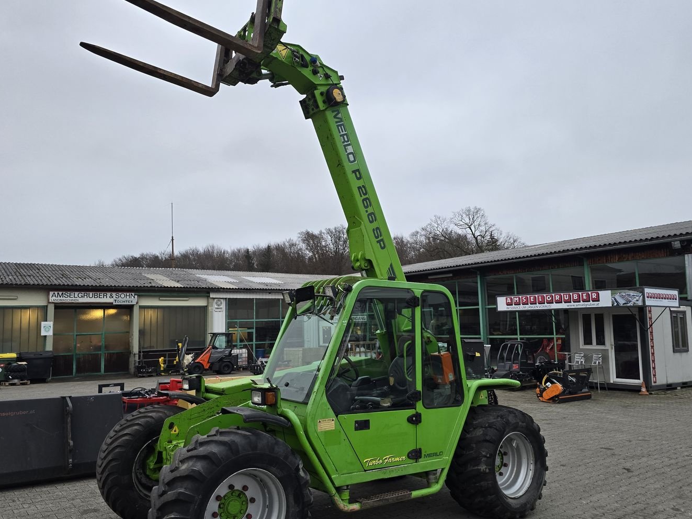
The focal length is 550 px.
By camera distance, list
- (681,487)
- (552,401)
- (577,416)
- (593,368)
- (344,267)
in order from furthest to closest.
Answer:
(344,267), (593,368), (552,401), (577,416), (681,487)

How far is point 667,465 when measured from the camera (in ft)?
23.9

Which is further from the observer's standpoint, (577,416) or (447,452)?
(577,416)

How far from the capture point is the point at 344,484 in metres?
4.23

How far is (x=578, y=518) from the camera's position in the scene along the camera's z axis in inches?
207

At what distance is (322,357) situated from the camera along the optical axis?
449cm

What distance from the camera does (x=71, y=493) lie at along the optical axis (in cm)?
622

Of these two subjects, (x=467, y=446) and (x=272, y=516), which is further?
(x=467, y=446)

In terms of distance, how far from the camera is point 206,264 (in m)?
67.1

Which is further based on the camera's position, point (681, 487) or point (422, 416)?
point (681, 487)

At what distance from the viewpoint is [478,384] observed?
208 inches

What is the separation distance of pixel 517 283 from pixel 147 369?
15.4 metres

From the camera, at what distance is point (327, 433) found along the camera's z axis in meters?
4.22

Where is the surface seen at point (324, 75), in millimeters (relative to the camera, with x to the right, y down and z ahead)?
(-216, -1849, 5600)

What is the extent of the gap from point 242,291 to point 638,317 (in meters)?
17.1

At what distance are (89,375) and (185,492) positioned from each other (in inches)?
869

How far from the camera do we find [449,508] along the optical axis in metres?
5.55

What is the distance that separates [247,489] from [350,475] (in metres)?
0.84

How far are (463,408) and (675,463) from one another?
426cm

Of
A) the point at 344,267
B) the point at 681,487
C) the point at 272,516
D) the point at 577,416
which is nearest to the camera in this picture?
the point at 272,516

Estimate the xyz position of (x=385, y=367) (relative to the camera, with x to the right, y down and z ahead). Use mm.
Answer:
(342, 939, 4817)

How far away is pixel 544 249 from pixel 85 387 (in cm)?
1731

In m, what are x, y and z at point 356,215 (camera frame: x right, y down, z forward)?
(0.10, -0.44, 5.56)
